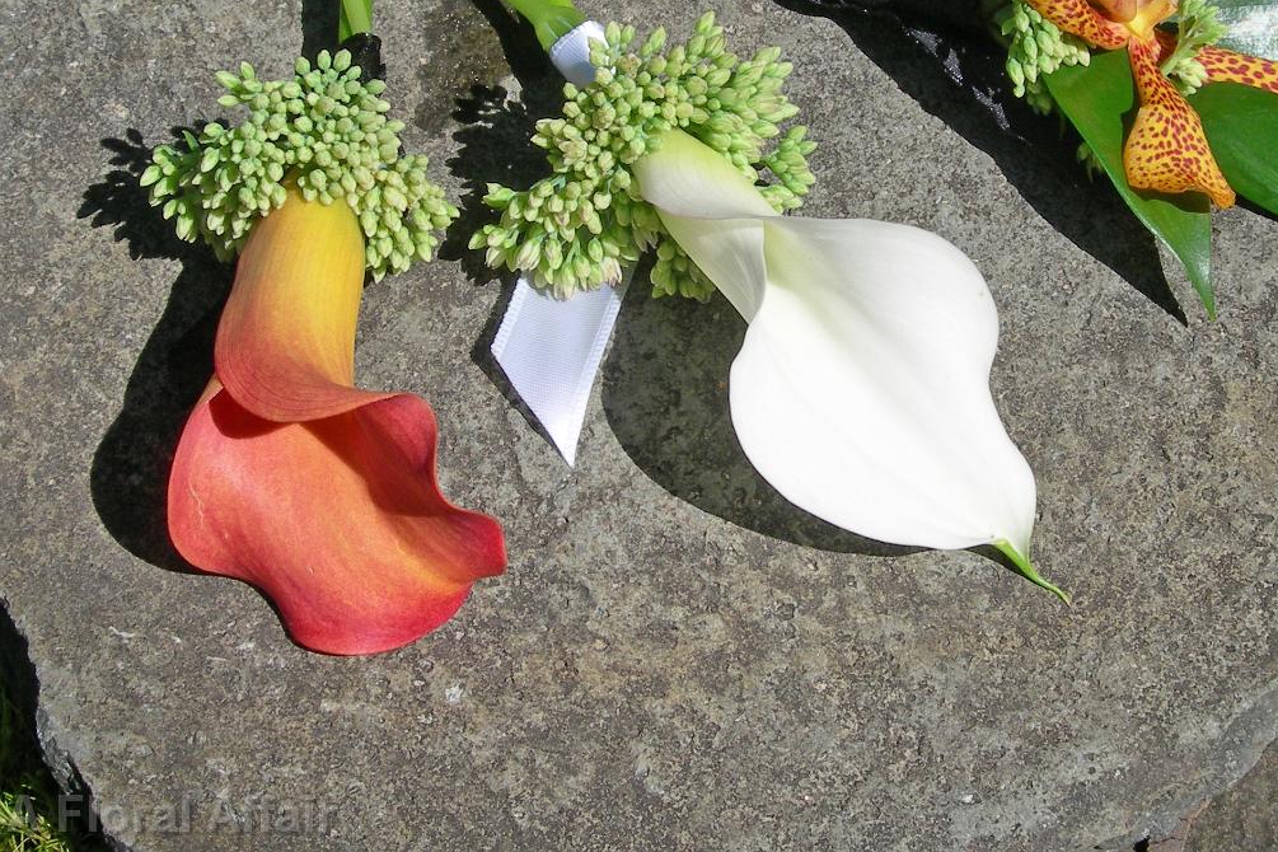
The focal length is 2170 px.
The camera is separated from the white calla lily at pixel (855,360) by 30.6 centimetres.
The distance separating the orange calla lily boutonniere at pixel (290,346) and the white calla lily at pixel (855,360) is roughly 7.9 centimetres.
The depth of the orange calla lily boutonniere at pixel (290,346) is 30.2 centimetres.
The camera depth at the point at (1059,420) is 33.3 centimetres.
The camera depth at the point at (1241,385) is 33.5 centimetres.
The distance between the camera and the white calla lily boutonniere at pixel (799,280) comes out to 30.6 centimetres.
